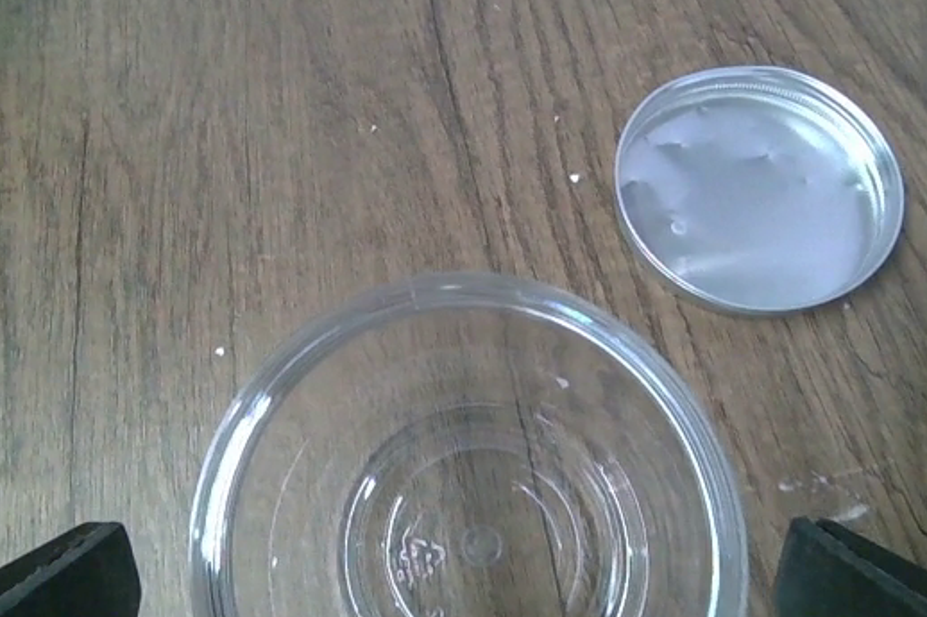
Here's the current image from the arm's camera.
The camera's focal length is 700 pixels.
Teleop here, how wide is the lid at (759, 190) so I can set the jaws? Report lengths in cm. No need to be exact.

9cm

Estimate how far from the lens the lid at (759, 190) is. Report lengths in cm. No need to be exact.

22cm

